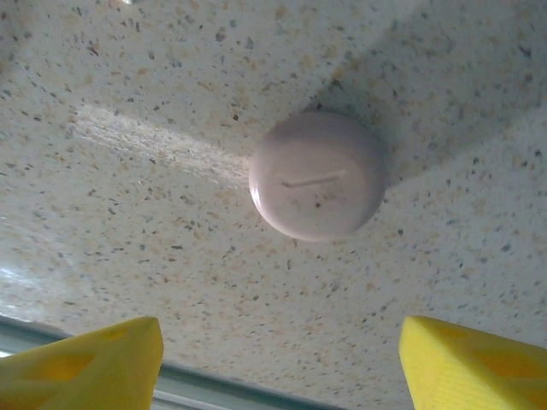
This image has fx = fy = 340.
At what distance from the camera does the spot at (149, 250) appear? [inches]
6.5 inches
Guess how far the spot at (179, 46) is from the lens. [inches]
4.4 inches
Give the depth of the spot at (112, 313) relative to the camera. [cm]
19.4 centimetres
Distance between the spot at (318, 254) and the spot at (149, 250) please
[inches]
3.2 inches
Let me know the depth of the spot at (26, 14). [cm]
11.2 centimetres
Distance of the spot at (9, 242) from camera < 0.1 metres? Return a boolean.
False
